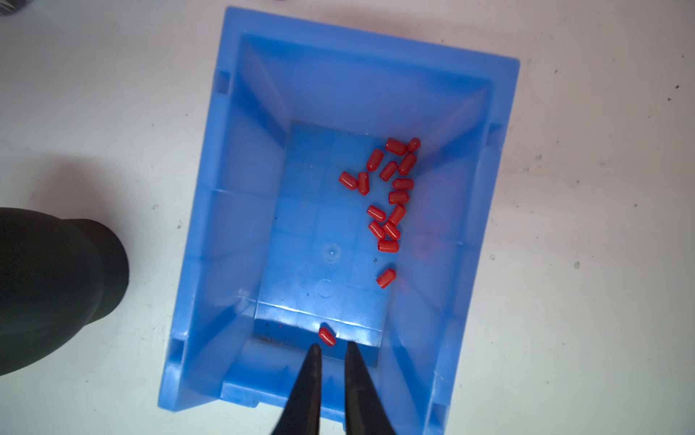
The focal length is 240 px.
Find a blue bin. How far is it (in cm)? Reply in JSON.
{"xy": [278, 231], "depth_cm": 24.1}
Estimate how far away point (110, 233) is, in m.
0.24
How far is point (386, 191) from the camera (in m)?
0.23
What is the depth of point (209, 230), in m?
0.14
